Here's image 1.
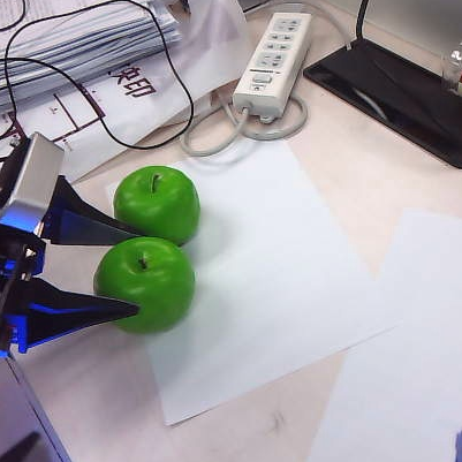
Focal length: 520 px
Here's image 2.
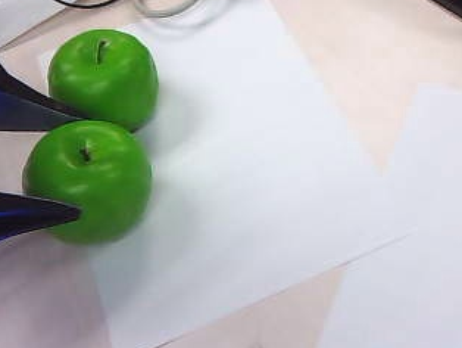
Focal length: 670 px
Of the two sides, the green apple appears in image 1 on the left.
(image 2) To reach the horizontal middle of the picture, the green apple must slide right.
